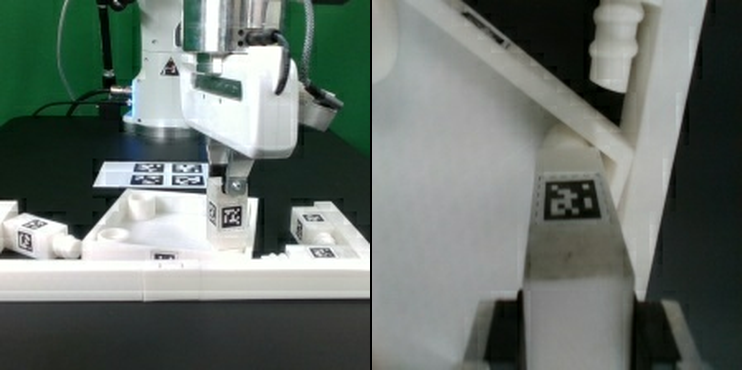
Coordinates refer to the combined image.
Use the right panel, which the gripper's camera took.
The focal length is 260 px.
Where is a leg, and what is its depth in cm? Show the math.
Location: (577, 248)
Opposite edges: (528, 247), (625, 247)
Size in the image = 625 - 528 = 97 px
Actual size: about 2.7 cm
Distance from the camera = focal length * actual size / size in the image = 260 * 2.7 / 97 = 7.2 cm
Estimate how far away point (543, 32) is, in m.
0.145
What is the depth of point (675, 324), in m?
0.075
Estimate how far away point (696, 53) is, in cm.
15.2
